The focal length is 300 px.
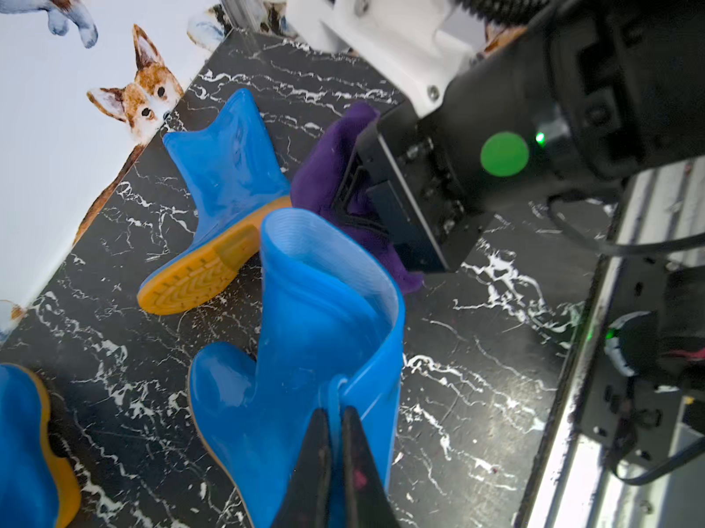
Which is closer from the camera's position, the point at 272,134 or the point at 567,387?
the point at 567,387

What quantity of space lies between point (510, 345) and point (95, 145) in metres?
0.69

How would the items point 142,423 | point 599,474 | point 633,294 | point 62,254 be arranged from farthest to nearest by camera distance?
point 62,254 → point 142,423 → point 633,294 → point 599,474

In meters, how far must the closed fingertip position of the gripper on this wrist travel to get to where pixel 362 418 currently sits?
0.01

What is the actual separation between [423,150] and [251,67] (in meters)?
0.55

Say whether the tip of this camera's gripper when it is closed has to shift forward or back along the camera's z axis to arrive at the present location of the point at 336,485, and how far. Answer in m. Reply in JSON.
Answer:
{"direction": "back", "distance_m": 0.019}

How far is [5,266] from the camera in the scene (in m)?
0.43

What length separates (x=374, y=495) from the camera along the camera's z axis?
0.07 meters

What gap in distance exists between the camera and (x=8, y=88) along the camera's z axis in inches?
14.31

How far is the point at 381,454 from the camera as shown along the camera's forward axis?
0.12 metres

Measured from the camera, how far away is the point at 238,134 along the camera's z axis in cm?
45.6

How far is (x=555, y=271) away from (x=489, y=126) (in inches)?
12.36

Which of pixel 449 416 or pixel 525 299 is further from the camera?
pixel 525 299

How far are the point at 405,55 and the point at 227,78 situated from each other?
55.2 cm

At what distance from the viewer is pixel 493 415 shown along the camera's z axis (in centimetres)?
32.4

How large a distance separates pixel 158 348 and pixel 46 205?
0.999 ft

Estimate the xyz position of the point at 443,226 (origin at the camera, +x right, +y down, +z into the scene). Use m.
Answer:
(0.038, -0.015, 0.126)

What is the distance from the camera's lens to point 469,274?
1.208 ft

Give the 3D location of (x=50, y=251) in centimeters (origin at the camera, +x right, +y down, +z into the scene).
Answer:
(-51.6, -2.0, 47.2)

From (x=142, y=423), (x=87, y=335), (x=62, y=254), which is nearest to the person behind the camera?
(x=142, y=423)

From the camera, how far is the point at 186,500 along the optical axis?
1.112 ft

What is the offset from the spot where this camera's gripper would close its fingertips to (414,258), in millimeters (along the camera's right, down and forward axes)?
(33, -51, 40)

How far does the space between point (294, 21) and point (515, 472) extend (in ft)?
1.29

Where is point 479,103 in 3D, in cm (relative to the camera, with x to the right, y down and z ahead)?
(4.5, -5.4, 10.8)

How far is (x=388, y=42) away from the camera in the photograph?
120 mm

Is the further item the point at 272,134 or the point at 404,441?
the point at 272,134

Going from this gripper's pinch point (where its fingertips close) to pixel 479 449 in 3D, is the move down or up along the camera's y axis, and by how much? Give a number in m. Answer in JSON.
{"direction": "down", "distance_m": 0.130}
